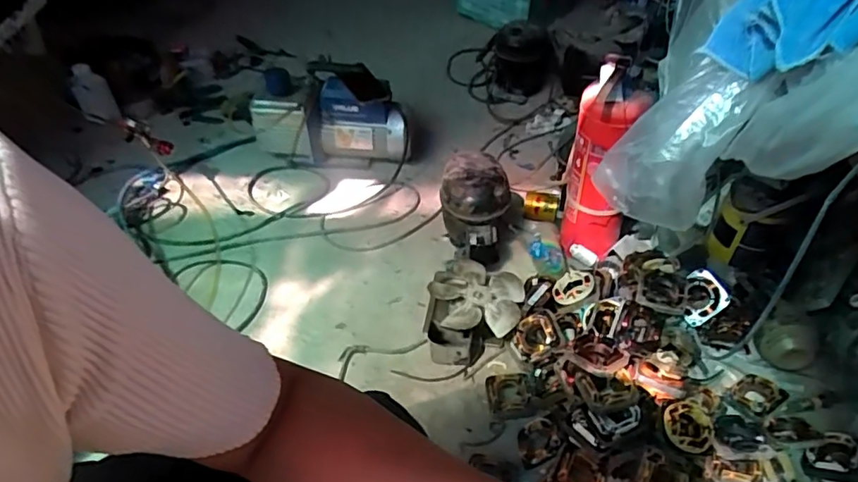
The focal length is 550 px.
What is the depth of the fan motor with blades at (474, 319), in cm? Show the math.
Edge pixels: (468, 258), (468, 368)
True span: about 21.6 cm
Span in the image = 368 - 258 = 110 px
Distance from the camera = focal length * true span / span in the image = 550 * 21.6 / 110 = 108.0 cm
